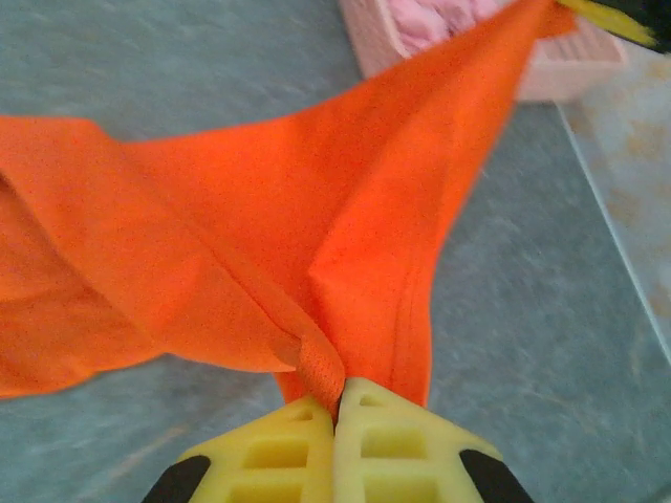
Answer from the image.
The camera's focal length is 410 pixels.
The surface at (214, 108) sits 38.5 cm from the camera.
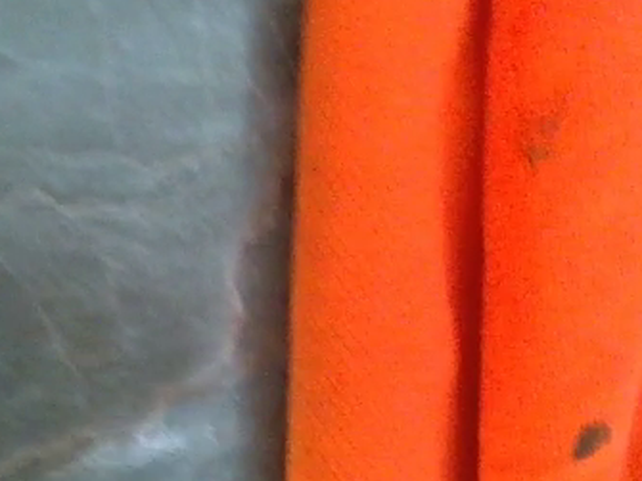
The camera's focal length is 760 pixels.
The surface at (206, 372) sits 11.7 cm from the camera.
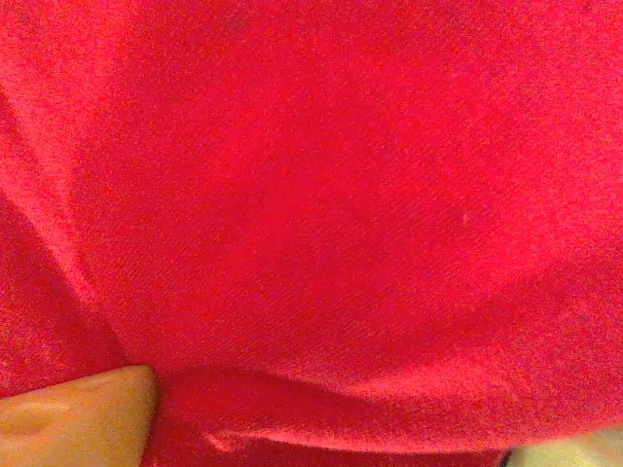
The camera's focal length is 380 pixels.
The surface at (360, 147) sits 7.9 cm from the camera.
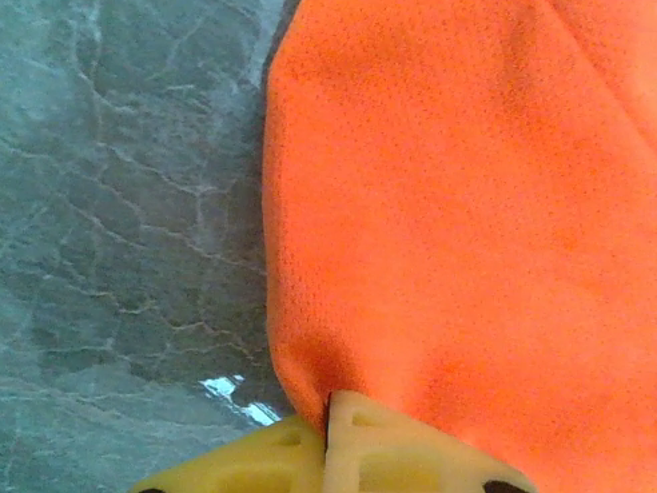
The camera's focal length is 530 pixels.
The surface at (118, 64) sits 7.9 cm from the camera.
